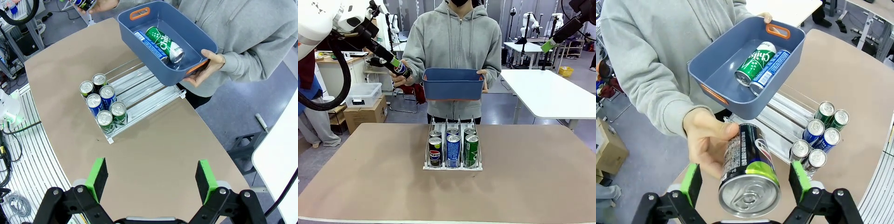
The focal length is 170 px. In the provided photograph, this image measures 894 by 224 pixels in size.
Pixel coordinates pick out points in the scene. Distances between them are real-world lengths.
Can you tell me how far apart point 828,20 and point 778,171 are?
2808mm

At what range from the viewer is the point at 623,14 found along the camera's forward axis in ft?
0.943

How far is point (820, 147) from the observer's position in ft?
1.572

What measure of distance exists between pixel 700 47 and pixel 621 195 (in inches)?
77.96

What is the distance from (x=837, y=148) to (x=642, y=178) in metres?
1.823

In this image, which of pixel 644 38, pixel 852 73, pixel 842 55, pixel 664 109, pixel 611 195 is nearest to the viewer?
pixel 664 109

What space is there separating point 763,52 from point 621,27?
1.248 feet

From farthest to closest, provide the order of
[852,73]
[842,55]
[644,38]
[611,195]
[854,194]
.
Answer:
[611,195], [842,55], [852,73], [854,194], [644,38]

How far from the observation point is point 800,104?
64.5cm

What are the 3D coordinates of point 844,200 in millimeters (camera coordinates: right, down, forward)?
(60, 53, 79)

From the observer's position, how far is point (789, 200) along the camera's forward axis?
19.31 inches

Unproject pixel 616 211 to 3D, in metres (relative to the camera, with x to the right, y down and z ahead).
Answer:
(-1.539, 1.168, 1.295)

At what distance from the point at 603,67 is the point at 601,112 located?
3.306 feet

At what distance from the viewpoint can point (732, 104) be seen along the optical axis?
1.108 ft

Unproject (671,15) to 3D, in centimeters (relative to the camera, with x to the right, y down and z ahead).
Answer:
(-19.7, -25.9, 36.0)

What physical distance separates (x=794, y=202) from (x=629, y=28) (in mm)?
713

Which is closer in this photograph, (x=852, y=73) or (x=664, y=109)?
(x=664, y=109)

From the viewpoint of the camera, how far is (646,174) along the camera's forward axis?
1.499 meters

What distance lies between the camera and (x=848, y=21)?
7.354ft

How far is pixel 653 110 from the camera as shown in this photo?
13.15 inches

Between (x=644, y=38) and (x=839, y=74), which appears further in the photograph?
(x=839, y=74)

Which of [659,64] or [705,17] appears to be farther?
[705,17]

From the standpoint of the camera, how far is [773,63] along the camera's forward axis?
0.386m
